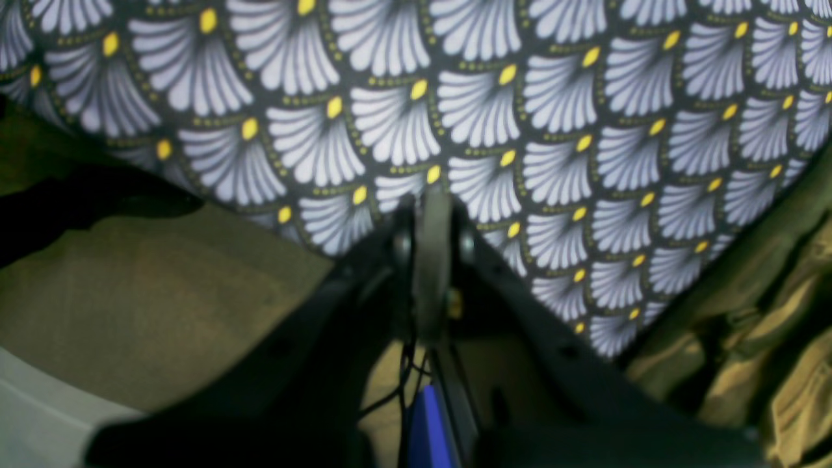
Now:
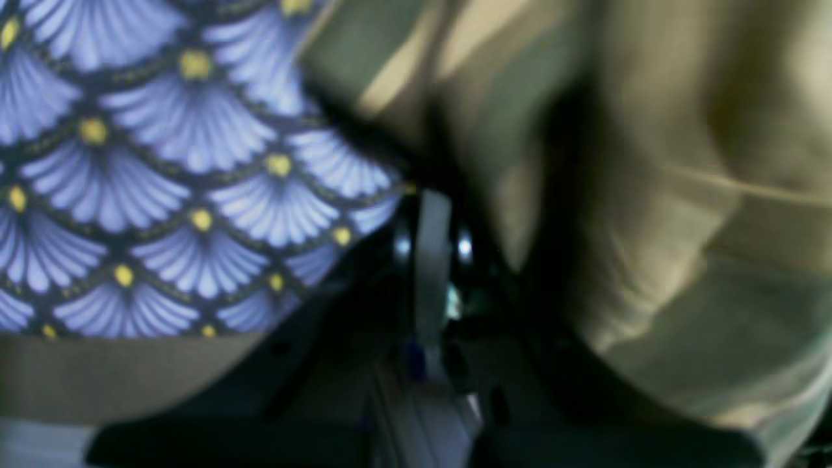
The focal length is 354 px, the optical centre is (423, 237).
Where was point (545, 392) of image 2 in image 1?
on the gripper
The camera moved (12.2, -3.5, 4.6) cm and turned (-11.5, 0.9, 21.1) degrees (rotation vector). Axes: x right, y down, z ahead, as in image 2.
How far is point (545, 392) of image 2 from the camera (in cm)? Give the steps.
In image 1: it moves with the camera, so can't triangulate
Depth: about 6.0 cm
